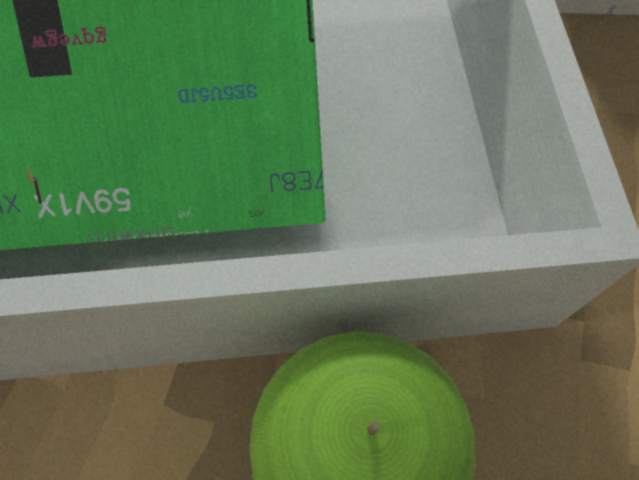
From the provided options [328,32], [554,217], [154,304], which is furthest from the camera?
[328,32]

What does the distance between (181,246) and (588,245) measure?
0.16 metres

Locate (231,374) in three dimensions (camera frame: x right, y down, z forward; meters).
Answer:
(-0.036, 0.055, 0.238)

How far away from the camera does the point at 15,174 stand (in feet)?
0.66

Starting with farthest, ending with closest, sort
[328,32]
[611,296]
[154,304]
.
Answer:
[328,32] > [611,296] > [154,304]

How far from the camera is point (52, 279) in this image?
0.572ft

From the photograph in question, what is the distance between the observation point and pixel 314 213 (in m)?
0.21

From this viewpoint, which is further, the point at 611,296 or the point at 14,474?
the point at 611,296

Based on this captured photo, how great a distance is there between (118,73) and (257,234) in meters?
0.10

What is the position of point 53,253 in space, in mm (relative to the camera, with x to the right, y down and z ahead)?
(-116, 6, 256)

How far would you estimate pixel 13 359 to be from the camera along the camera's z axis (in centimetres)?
21.1

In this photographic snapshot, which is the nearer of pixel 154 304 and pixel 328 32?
pixel 154 304

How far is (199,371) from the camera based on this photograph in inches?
9.38

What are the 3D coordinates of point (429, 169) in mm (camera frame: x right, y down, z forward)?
(52, -33, 277)

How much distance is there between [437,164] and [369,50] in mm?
76

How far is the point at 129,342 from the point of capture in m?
0.21

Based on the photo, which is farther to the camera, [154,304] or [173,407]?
[173,407]

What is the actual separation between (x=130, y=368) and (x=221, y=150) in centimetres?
10.0

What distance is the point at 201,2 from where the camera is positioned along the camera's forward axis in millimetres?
187

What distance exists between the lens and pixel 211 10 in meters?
0.19

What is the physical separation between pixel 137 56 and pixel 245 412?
0.452ft

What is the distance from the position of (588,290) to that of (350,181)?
0.11 metres

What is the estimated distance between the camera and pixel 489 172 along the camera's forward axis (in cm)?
27.7
